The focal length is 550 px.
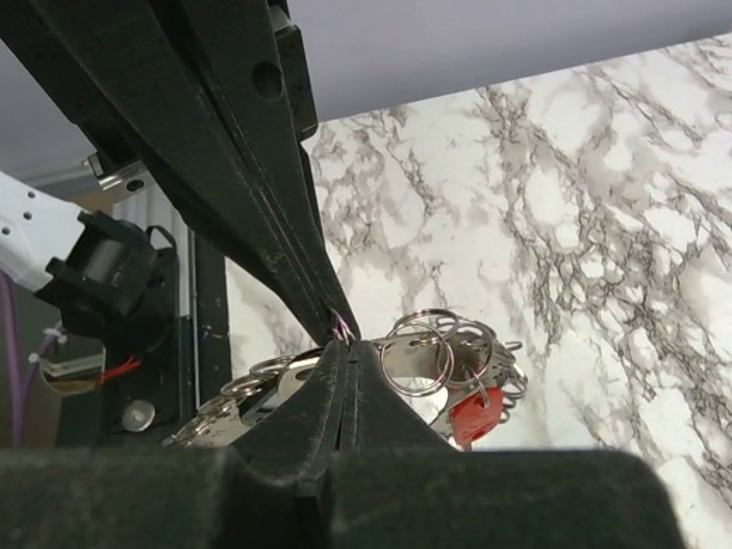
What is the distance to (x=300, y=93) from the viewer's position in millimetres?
191

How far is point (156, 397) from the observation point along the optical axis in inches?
19.92

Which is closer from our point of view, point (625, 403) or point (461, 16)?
point (625, 403)

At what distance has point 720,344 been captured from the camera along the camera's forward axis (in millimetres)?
476

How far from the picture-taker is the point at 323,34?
64.2 centimetres

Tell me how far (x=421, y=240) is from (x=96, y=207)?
1.287ft

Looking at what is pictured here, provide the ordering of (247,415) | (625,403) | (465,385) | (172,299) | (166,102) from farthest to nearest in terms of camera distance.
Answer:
(172,299), (625,403), (465,385), (247,415), (166,102)

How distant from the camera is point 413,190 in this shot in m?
0.617

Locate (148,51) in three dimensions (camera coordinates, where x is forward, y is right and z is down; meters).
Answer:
(0.127, -0.050, -0.051)

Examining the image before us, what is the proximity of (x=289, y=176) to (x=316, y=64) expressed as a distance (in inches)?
22.36

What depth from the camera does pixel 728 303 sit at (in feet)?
1.627

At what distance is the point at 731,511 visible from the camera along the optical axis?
1.325 feet

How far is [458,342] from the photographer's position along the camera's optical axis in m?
0.193

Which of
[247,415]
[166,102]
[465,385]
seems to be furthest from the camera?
[465,385]

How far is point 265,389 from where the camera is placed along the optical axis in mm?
168

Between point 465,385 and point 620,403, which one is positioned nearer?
point 465,385

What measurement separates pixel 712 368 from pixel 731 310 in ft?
0.211

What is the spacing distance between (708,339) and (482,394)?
0.376m

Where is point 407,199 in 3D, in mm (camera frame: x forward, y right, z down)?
(611, 46, -83)

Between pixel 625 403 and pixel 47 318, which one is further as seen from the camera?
pixel 47 318

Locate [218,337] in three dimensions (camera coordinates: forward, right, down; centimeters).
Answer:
(54.6, -14.5, 6.2)

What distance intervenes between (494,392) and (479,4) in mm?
577

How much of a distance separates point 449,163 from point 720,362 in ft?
1.097
